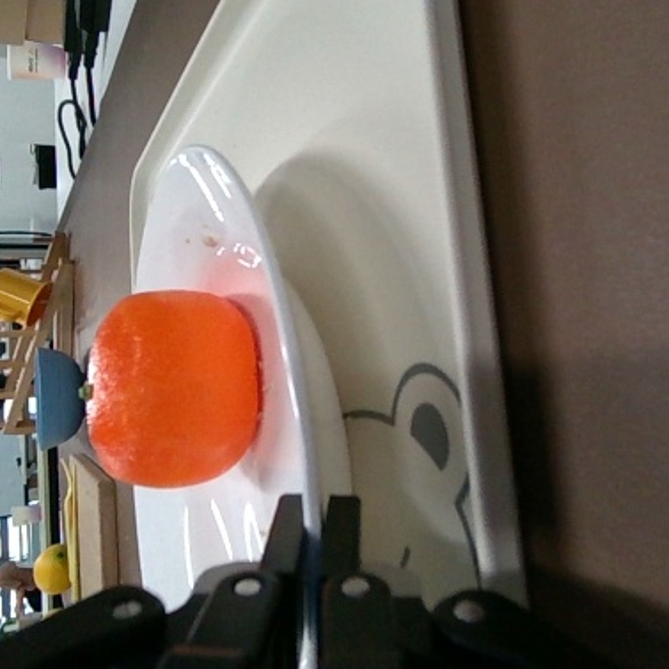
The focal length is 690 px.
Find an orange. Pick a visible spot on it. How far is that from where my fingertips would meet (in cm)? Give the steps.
Where the fingertips would meet: at (323, 538), depth ≈ 16.4 cm
Orange: at (173, 366), depth ≈ 21.6 cm
Forward = object depth − fingertip depth = 21.6 − 16.4 = 5.2 cm
Right of the fingertips ≈ -5.1 cm
Down from the fingertips ≈ -3.5 cm
Distance = √(forward² + right² + down²) = √(5.2² + (-5.1)² + (-3.5)²) = 8.1 cm
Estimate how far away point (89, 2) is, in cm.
69.5
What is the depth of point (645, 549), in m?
0.118
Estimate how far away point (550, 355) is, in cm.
13.7
